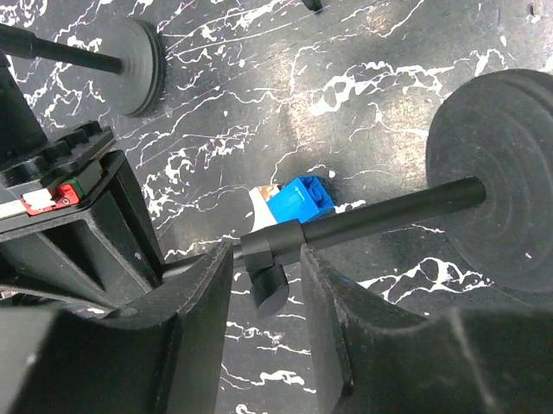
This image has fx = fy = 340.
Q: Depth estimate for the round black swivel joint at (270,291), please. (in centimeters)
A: 16cm.
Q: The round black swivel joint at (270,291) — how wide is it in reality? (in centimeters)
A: 2cm.
